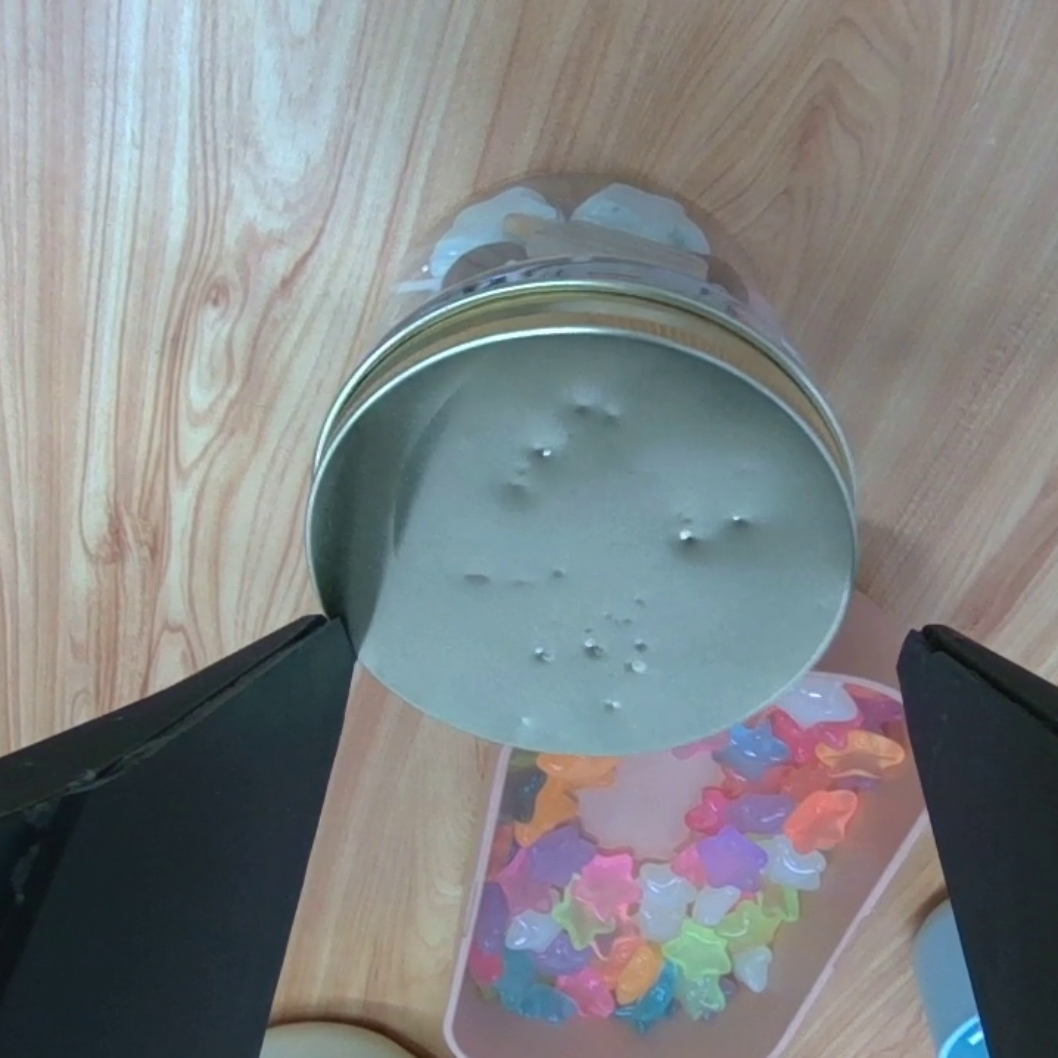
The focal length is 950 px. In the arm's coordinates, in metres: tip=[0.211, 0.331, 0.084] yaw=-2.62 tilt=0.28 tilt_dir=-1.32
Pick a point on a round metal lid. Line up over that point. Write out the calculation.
Round metal lid: at (584, 506)
Where the gripper would land: (622, 627)
Error right in the image: about -0.005 m
Error up in the image: about 0.023 m
Image right, in the arm's axes = (cos(yaw), sin(yaw)) = (cos(-2.62), sin(-2.62)) = (-0.867, -0.498)
Image up, in the arm's axes = (-sin(yaw), cos(yaw)) = (0.498, -0.867)
Move = error right * image right + error up * image up = -0.005 * (-0.867, -0.498) + 0.023 * (0.498, -0.867) = (0.016, -0.017) m
Target = tip + move = (0.211, 0.331) + (0.016, -0.017) = (0.227, 0.314) m
Length of the move = sqrt(0.016^2 + (-0.017)^2) = 0.023 m
Lined up before the move (within 0.02 m)? 0.023 >= 0.02, so no
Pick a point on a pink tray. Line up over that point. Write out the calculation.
Pink tray: at (761, 1011)
Where the gripper would land: (622, 627)
Error right in the image: about 0.042 m
Error up in the image: about -0.195 m
Image right, in the arm's axes = (cos(yaw), sin(yaw)) = (cos(-2.62), sin(-2.62)) = (-0.867, -0.498)
Image up, in the arm's axes = (-sin(yaw), cos(yaw)) = (0.498, -0.867)
Move = error right * image right + error up * image up = 0.042 * (-0.867, -0.498) + (-0.195) * (0.498, -0.867) = (-0.134, 0.148) m
Target = tip + move = (0.211, 0.331) + (-0.134, 0.148) = (0.077, 0.479) m
Length of the move = sqrt((-0.134)^2 + 0.148^2) = 0.200 m
Lined up before the move (within 0.02 m)? 0.200 >= 0.02, so no
